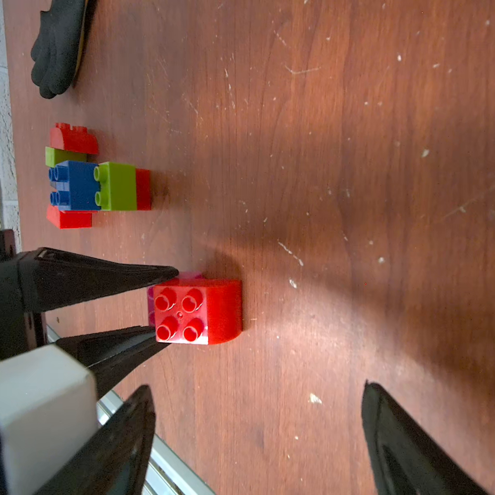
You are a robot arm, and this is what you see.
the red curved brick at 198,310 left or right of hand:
left
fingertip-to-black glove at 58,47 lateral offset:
left by 8.1 in
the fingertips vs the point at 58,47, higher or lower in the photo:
lower
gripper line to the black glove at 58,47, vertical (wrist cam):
up by 5.0 in
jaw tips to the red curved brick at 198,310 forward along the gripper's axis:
2.4 in
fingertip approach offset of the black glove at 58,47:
10.5 in
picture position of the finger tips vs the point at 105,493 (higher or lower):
higher
